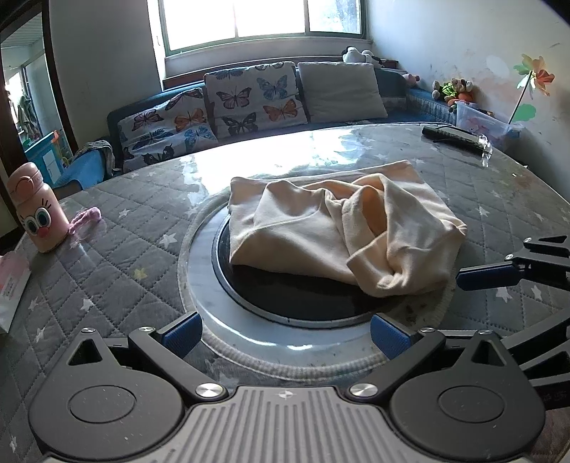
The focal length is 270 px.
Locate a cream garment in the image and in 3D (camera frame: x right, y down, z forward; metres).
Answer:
(338, 228), at (0.054, -0.023, 0.272)

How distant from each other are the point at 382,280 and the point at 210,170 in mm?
371

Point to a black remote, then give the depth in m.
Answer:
(456, 137), 0.497 m

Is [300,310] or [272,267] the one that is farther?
[272,267]

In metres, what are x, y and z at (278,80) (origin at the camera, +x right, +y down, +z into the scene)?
(-0.060, -1.124, 1.492)

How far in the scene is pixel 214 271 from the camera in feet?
0.89

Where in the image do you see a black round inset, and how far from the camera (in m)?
[285,296], 0.240 m

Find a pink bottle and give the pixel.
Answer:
(37, 210)

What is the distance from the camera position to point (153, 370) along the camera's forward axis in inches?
2.73

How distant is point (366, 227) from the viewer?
23.8 cm

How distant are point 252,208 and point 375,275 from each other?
20.1cm

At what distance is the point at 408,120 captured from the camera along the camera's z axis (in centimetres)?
160.9

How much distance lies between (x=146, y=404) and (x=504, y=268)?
0.21 m

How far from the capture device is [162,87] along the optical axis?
1.58 m

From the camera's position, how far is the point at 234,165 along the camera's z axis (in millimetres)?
448

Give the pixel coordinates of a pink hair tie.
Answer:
(86, 217)

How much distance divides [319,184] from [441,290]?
195 millimetres

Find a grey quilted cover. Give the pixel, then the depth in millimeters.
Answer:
(125, 271), 274 millimeters

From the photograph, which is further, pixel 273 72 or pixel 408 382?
pixel 273 72

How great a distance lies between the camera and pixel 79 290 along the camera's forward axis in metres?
0.25

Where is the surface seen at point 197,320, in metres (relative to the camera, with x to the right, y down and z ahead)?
(-0.048, 0.037, 0.131)

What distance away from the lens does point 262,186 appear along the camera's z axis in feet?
1.23
